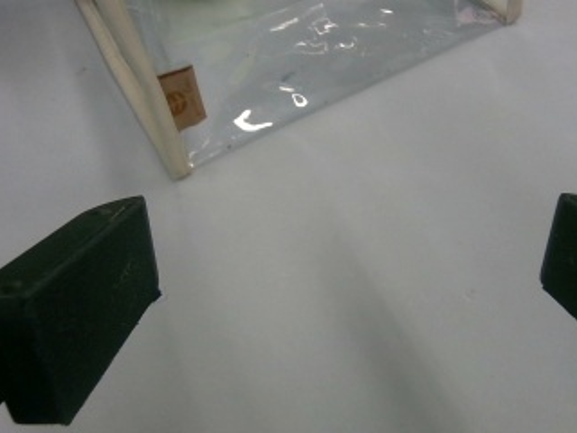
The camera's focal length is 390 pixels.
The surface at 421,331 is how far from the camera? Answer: 16.8 cm
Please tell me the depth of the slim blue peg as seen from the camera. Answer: no slim blue peg in this image
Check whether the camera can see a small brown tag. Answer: yes
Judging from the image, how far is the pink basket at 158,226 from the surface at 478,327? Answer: not in the image
